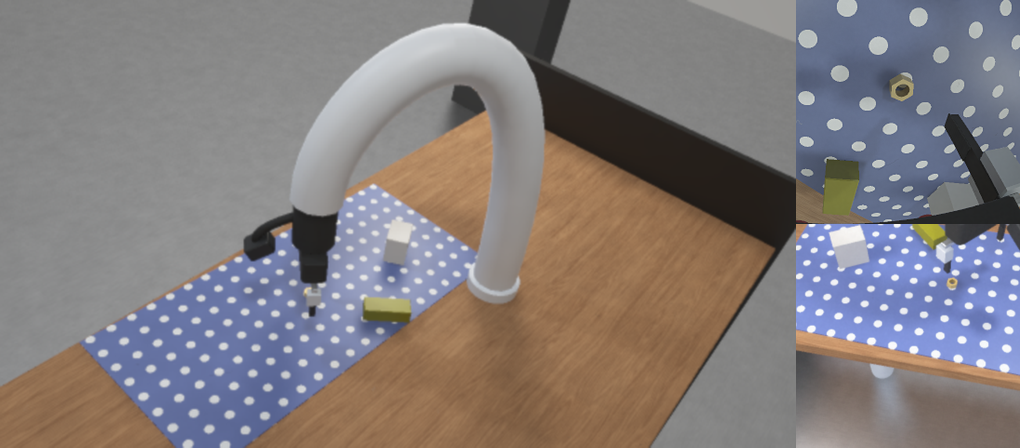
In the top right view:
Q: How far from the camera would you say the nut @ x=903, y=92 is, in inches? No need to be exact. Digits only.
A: 6
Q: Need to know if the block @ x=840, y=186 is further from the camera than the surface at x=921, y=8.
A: yes
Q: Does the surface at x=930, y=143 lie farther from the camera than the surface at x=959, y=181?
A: no
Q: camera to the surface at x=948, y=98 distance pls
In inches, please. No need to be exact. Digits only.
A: 7
